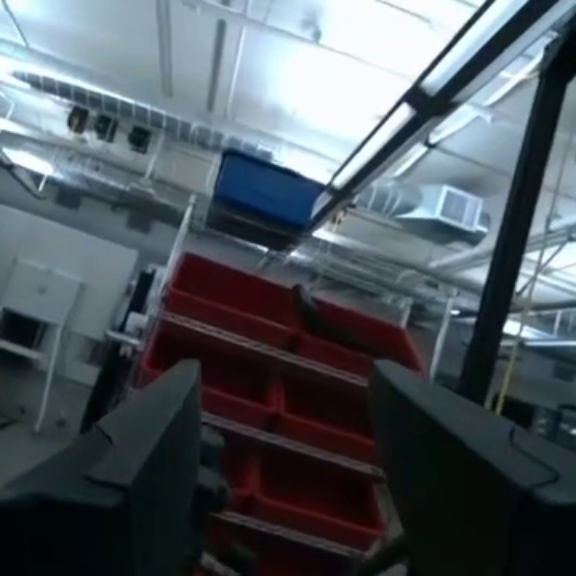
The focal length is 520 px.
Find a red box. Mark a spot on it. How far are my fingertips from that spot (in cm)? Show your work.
Where the fingertips would meet: at (285, 383), depth ≈ 11.0 cm
Red box: at (317, 498), depth ≈ 216.5 cm
Ahead = object depth − fingertip depth = 216.5 − 11.0 = 205.5 cm
Right of the fingertips ≈ 32.6 cm
Down from the fingertips ≈ 84.3 cm
Straight-line distance = √(ahead² + right² + down²) = √(205.5² + 32.6² + 84.3²) = 224.5 cm
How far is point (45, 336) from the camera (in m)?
5.074
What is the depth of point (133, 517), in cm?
6.1
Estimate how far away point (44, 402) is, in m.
4.995
